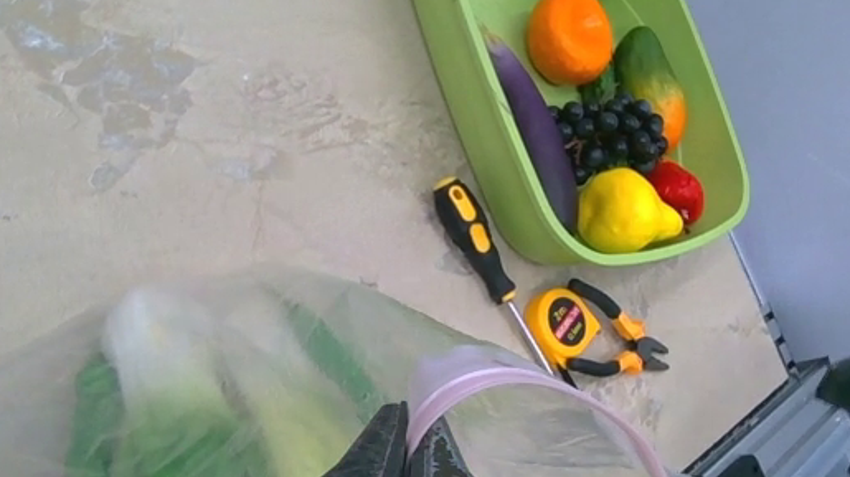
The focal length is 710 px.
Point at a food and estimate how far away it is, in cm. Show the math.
Location: (570, 25)
Endpoints: (527, 35), (613, 35)
Apparent size = 613 - 527 = 86 px
Physical size ≈ 7.6 cm
Distance from the camera = focal length · physical size / apparent size = 710 · 7.6 / 86 = 62.7 cm
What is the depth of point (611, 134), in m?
0.608
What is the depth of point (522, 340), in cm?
56.1
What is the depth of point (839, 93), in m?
0.693
